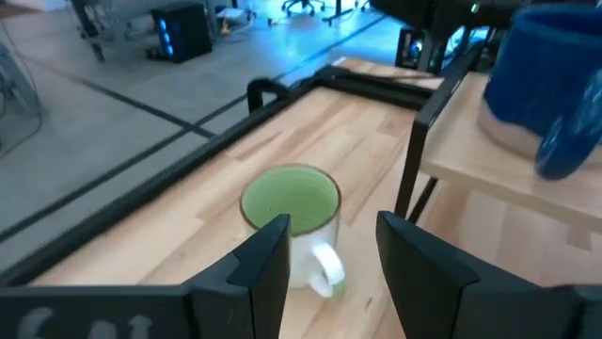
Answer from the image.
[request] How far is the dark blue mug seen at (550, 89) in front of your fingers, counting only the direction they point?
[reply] 105 mm
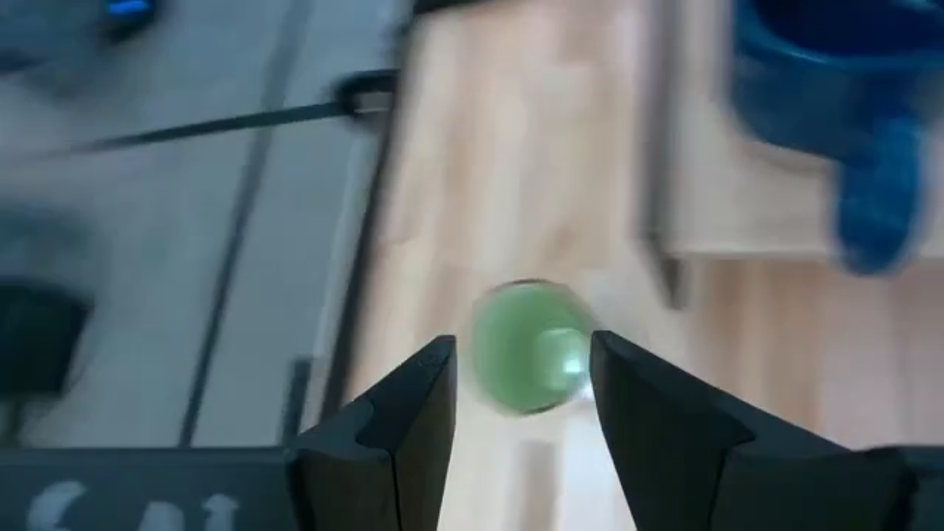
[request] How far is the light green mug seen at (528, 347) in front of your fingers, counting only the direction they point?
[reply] 194 mm
